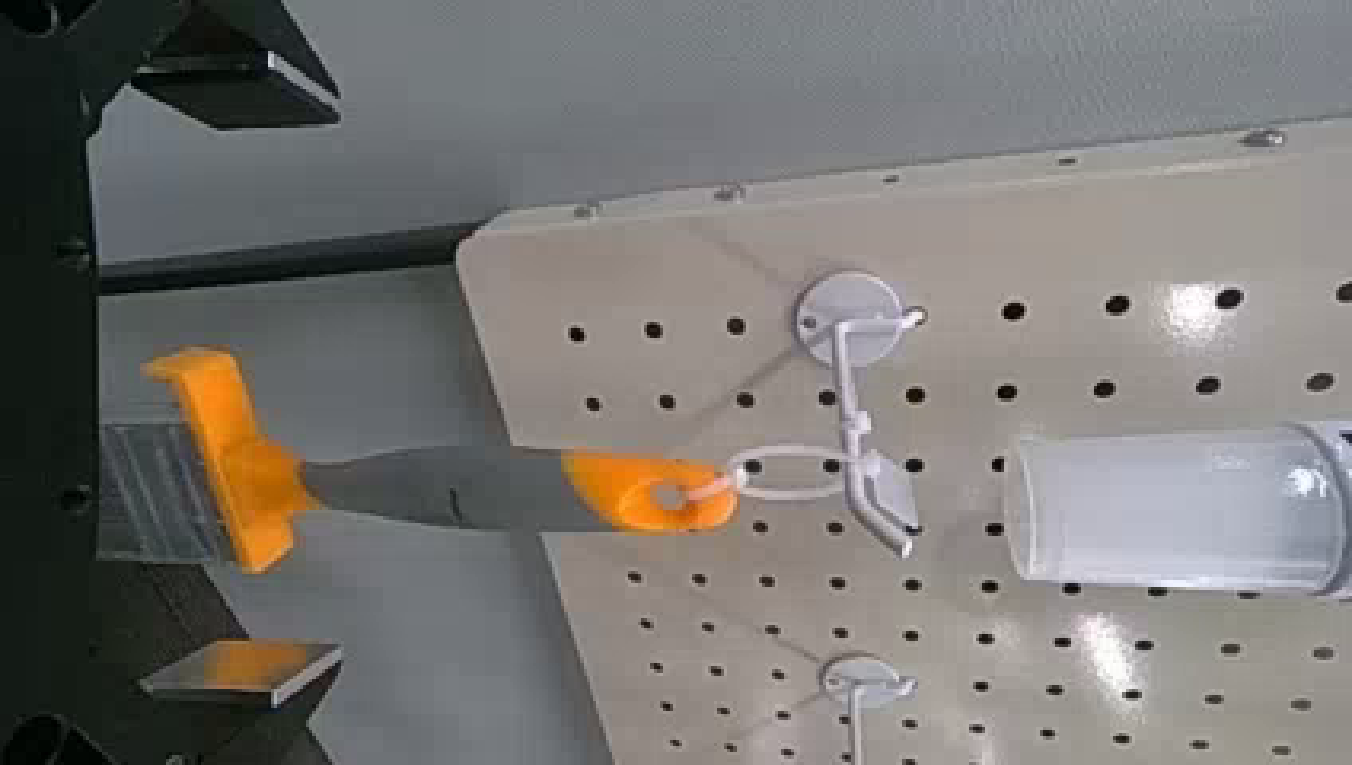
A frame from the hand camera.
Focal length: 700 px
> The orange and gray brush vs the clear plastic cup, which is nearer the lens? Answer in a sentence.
Comparing the orange and gray brush with the clear plastic cup, the nearer to the camera is the clear plastic cup.
